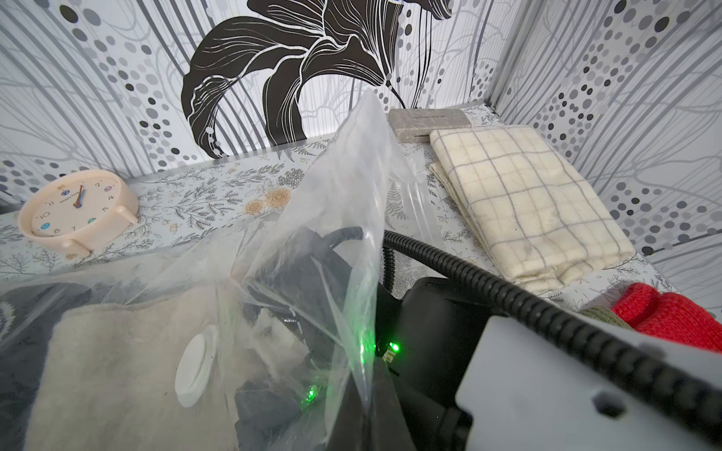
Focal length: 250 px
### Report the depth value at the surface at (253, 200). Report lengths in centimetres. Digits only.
42.8

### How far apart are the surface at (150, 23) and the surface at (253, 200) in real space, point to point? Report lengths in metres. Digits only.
0.250

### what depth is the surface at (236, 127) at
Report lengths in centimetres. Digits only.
47.6

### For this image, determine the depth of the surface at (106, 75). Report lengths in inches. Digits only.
14.1

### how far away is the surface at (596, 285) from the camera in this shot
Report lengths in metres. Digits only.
0.371

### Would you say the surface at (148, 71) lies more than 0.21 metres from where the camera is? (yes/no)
yes

